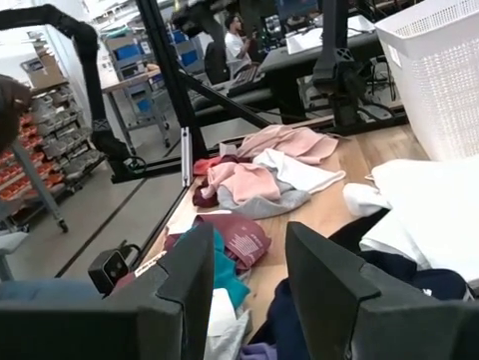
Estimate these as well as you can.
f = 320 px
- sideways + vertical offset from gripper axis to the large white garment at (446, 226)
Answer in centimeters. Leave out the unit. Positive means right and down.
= 20.3, 8.8
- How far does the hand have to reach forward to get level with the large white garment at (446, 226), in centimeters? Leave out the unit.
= 16.9
